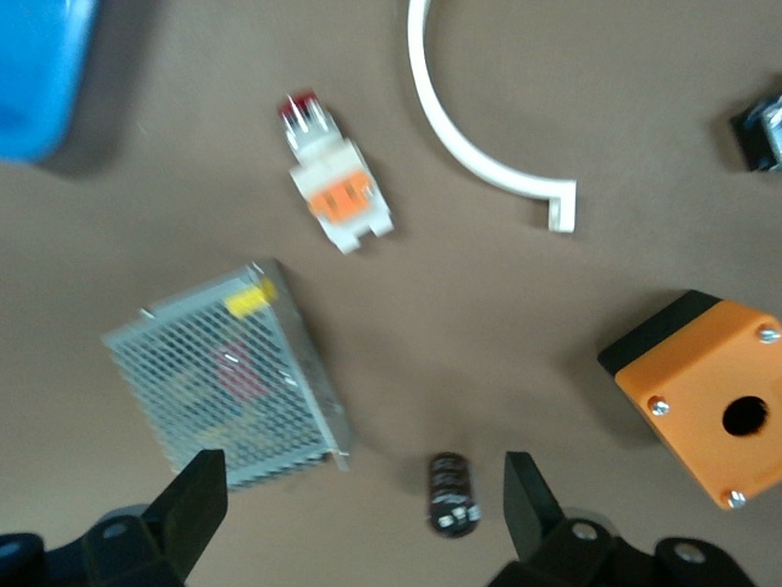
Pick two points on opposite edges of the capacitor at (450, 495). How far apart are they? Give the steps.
Actual span ≈ 2.4 cm
Opposite edges: (429, 495), (472, 495)
Span in pixels = 472 - 429 = 43 px
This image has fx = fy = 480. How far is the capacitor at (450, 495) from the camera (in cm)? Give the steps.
Distance from the camera = focal length × actual span / span in pixels = 480 × 2.4 / 43 = 26.8 cm
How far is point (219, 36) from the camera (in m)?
0.259
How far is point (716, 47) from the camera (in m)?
0.245
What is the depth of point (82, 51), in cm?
24.1
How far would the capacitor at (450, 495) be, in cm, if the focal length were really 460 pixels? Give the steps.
Distance from the camera = focal length × actual span / span in pixels = 460 × 2.4 / 43 = 25.7 cm
